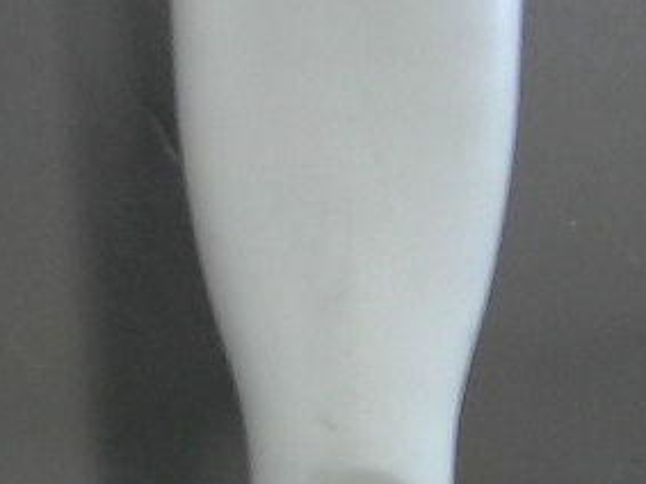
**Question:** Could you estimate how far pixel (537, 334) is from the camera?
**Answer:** 0.348m

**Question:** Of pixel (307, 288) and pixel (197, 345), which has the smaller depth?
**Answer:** pixel (307, 288)

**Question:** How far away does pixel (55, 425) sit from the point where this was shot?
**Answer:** 0.322m

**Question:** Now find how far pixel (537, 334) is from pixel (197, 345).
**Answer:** 0.111m

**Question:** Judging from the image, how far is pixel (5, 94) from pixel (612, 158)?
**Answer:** 0.185m

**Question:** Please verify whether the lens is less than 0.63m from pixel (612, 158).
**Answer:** yes

